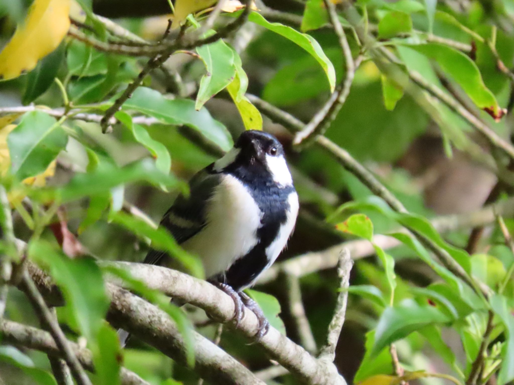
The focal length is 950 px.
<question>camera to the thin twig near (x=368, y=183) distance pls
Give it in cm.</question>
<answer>42.4 cm</answer>
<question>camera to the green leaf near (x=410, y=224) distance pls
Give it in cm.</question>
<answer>32.5 cm</answer>
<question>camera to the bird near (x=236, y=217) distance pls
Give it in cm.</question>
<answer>38.0 cm</answer>
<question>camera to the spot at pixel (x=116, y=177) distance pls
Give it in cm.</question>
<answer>22.7 cm</answer>
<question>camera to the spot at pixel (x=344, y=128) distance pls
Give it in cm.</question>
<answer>54.4 cm</answer>
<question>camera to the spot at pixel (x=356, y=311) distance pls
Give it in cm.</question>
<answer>51.8 cm</answer>
